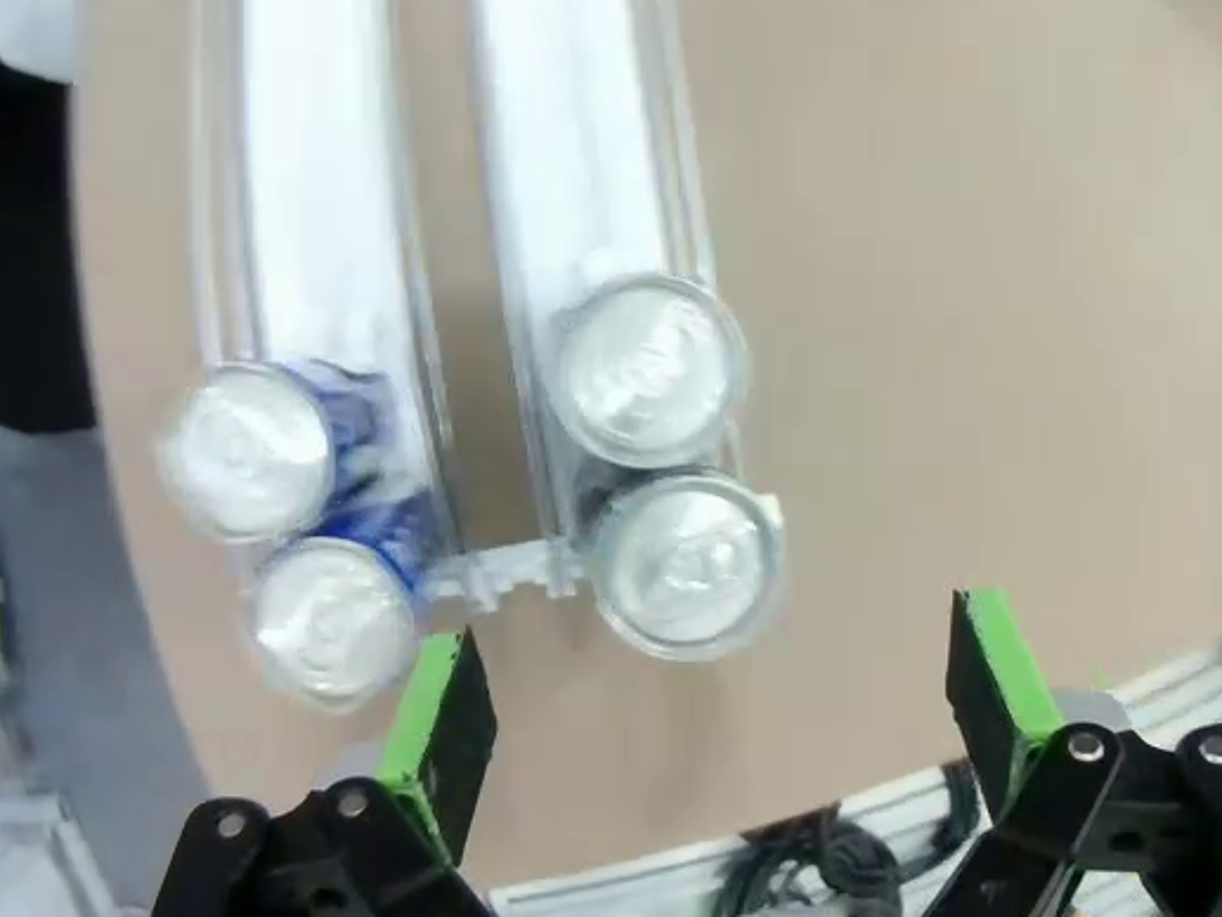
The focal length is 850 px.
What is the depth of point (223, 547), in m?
0.345
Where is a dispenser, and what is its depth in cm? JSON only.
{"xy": [313, 138], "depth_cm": 34.6}
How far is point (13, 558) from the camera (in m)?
1.110
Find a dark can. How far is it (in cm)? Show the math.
Pixel: (651, 372)
Opposite edges: (547, 372), (745, 372)
Span in pixels = 745 − 547 = 198 px
Physical span ≈ 5.4 cm
Depth = focal length × physical span / span in pixels = 850 × 5.4 / 198 = 23.2 cm
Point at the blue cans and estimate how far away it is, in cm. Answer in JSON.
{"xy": [256, 457], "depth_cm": 21.7}
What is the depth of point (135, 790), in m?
1.148
